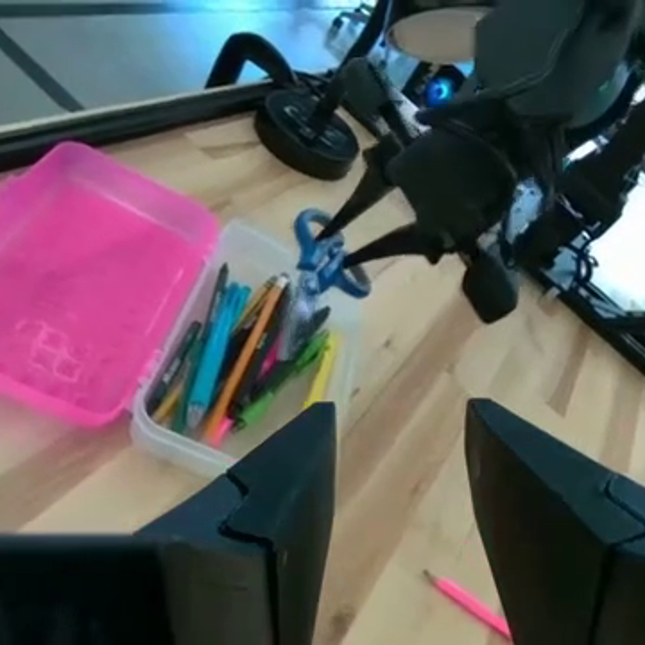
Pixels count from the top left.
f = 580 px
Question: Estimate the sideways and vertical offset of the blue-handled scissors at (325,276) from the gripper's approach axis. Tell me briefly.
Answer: Shift 2.9 centimetres to the left and 4.8 centimetres down.

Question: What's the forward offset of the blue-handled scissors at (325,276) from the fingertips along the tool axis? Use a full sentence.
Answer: Along the gripper's pointing direction, the blue-handled scissors at (325,276) lie ahead of the fingertips by 29.2 centimetres.

